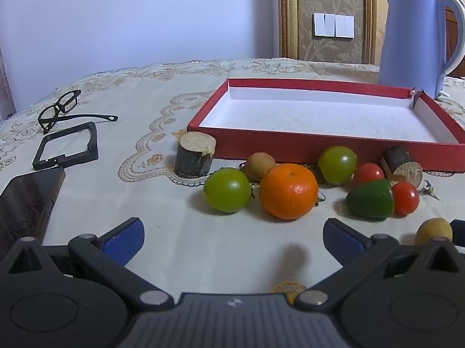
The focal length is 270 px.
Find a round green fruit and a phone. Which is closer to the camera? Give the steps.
Round green fruit: at (337, 161), depth ≈ 21.8 cm
Phone: at (22, 210), depth ≈ 19.3 cm
Compare the depths: 19.3 < 21.8
Closer to the camera: phone
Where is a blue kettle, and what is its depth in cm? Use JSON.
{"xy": [413, 60], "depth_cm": 42.2}
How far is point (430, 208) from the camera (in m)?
0.187
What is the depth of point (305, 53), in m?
0.951
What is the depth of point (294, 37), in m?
0.907
